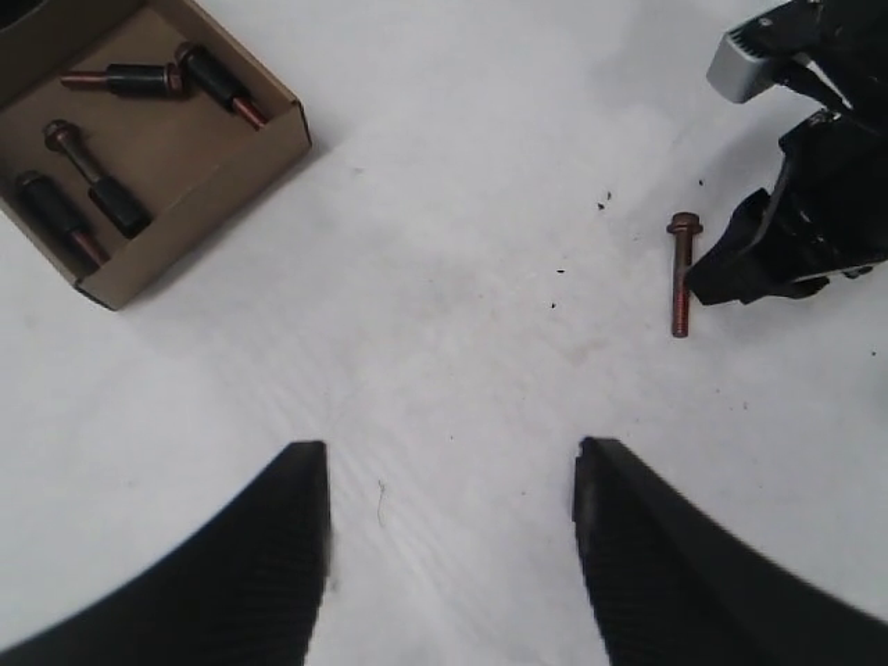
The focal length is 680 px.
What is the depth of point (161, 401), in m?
0.37
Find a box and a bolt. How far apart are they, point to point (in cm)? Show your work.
Box: pixel (186, 156), depth ≈ 40.5 cm
Bolt: pixel (686, 225), depth ≈ 40.7 cm
Gap in the image plane ≈ 29.7 cm
Depth gap = 40.7 − 40.5 = 0.2 cm
Straight-line distance = √(gap in the image plane² + depth gap²) = √(29.7² + 0.2²) = 29.7 cm
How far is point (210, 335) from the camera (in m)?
0.38
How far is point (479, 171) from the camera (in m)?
0.42
